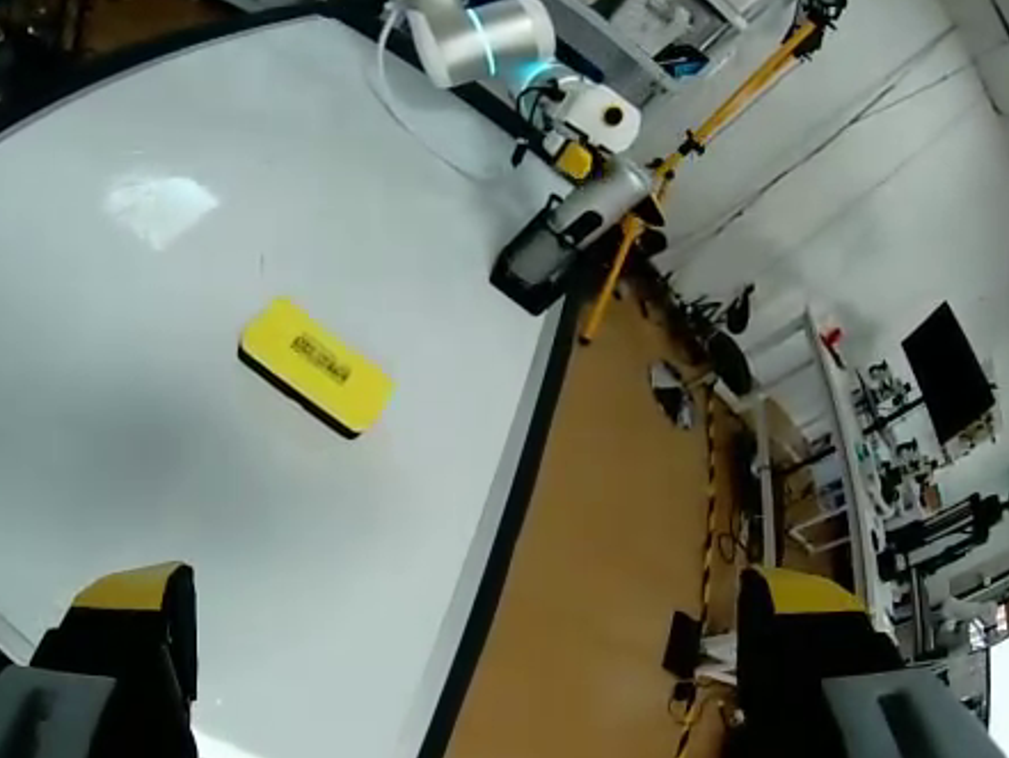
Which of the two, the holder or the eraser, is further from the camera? Checking the holder against the eraser, the farther from the camera turns out to be the holder.
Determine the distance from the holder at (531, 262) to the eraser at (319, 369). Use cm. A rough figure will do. As the crow flies, the holder to the eraser is 26 centimetres.
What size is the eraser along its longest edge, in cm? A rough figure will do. End to end, the eraser spans about 11 centimetres.
